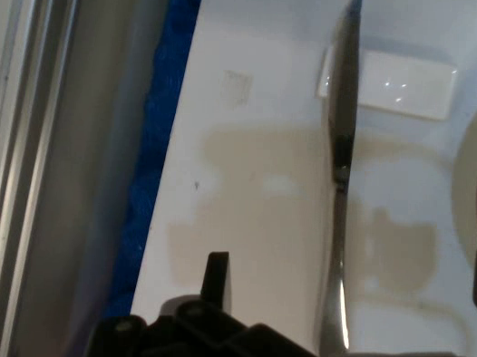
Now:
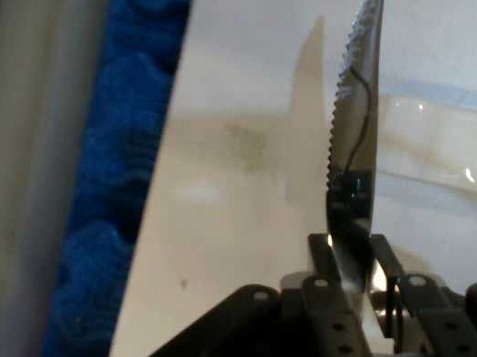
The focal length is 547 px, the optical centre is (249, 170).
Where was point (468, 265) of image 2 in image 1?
[389, 170]
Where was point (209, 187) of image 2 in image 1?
[213, 116]
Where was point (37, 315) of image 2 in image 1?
[110, 248]
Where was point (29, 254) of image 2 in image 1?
[105, 197]
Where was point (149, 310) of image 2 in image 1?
[172, 203]
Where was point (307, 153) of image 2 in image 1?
[279, 91]
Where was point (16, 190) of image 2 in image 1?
[96, 146]
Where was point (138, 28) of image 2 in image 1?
[188, 14]
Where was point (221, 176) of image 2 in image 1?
[221, 108]
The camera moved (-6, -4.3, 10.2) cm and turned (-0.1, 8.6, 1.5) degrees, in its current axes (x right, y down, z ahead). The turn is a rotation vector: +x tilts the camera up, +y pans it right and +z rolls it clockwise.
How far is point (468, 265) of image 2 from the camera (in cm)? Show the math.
Same point in image 1: (389, 170)
Lens distortion: small
With the camera's turn undone = (389, 170) rotated by (0.1, -8.6, -1.5) degrees = (304, 167)
Disparity in x = 304 − 468 = -164 px
Pixels from centre = 304 − 249 = 55 px
Depth = (focal length × move right − pixels from centre × move ahead) / disparity = (547 × (-6) − 55 × 10.2) / (-164) = (-3282 − 561) / (-164) = -3843 / (-164) = 23.4 cm
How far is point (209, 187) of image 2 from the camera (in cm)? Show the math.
Same point in image 1: (213, 116)
Lens distortion: small
With the camera's turn undone = (213, 116) rotated by (0.1, -8.6, -1.5) degrees = (128, 116)
Disparity in x = 128 − 209 = -81 px
Pixels from centre = 128 − 249 = -121 px
Depth = (focal length × move right − pixels from centre × move ahead) / disparity = (547 × (-6) − (-121) × 10.2) / (-81) = (-3282 − (-1234.2)) / (-81) = -2047.8 / (-81) = 25.3 cm
